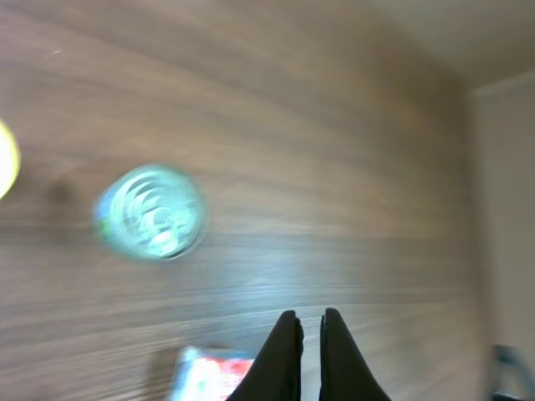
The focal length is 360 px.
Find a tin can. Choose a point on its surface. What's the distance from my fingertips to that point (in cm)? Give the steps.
Where the fingertips would meet: at (308, 329), depth ≈ 9.5 cm
Tin can: at (152, 218), depth ≈ 27.3 cm
Forward = object depth - fingertip depth = 27.3 - 9.5 = 17.8 cm
Right of the fingertips ≈ -12.0 cm
Down from the fingertips ≈ -2.0 cm
Total distance = sqrt(forward^2 + right^2 + down^2) = sqrt(17.8^2 + (-12.0)^2 + (-2.0)^2) = 21.6 cm
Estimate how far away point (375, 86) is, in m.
0.583
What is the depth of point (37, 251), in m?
0.246
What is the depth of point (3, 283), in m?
0.231
